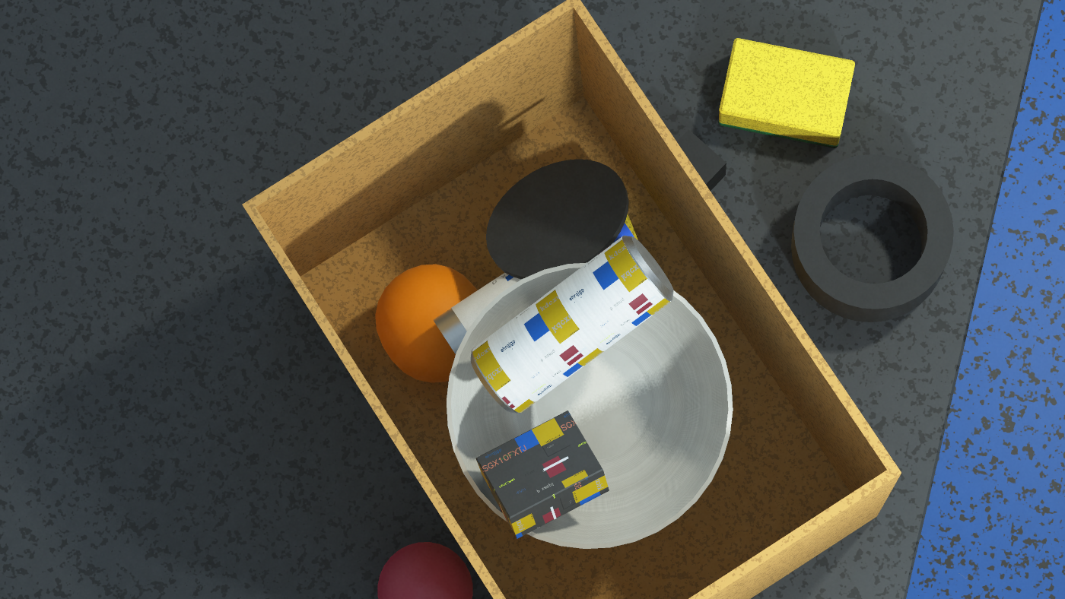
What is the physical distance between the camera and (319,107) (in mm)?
2055

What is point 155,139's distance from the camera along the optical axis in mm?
2057

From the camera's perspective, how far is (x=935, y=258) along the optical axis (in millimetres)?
1960

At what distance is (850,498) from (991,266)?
114.4 cm

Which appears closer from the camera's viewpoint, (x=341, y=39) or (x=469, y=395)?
(x=469, y=395)

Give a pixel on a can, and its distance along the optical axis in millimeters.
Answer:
[571, 324], 1797 millimeters

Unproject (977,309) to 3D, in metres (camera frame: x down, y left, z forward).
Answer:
(0.010, -0.456, 2.848)

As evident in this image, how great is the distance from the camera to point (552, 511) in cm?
182.8

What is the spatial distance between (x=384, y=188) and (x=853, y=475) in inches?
15.07

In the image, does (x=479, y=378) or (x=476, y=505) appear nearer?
(x=479, y=378)

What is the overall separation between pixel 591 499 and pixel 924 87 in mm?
427

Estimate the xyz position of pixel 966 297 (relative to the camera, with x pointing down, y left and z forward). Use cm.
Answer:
(-0.1, -31.3, 200.2)

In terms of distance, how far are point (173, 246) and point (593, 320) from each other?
1.289 feet

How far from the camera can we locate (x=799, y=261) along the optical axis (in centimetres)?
197.3

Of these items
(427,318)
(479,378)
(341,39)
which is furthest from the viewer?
(341,39)

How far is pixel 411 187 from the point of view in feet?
6.523

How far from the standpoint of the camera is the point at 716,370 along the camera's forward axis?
185.0 centimetres

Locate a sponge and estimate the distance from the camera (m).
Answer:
(786, 93), 2.002 m

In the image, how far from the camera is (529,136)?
2040 millimetres
